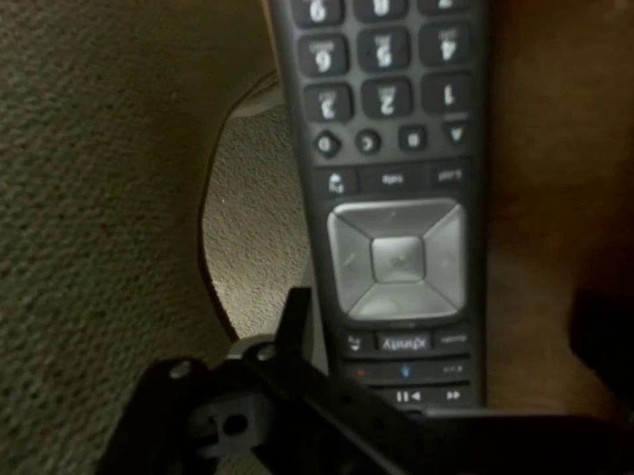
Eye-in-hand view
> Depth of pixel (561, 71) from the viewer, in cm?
I'd estimate 12.2 centimetres.
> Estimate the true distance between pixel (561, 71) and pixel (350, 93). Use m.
My estimate is 0.057 metres.
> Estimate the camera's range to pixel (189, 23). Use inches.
It's roughly 9.9 inches from the lens.
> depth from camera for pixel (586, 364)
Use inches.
Roughly 5.7 inches.
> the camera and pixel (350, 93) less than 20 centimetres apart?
Yes
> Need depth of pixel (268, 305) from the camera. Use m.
It's roughly 0.894 metres from the lens.
